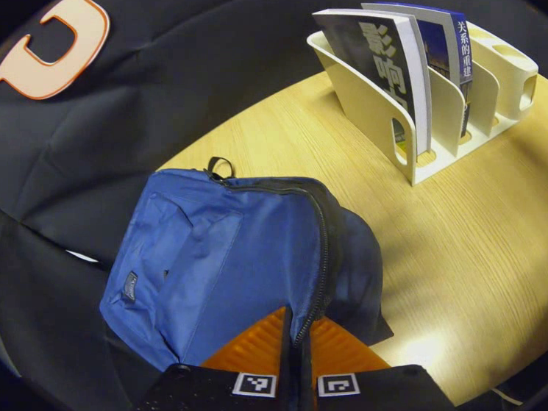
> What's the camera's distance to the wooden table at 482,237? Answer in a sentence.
It's about 7.9 inches away.
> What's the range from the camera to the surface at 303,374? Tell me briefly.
Looks like 2.7 inches.
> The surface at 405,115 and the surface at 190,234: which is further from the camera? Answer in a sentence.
The surface at 190,234, it's more distant.
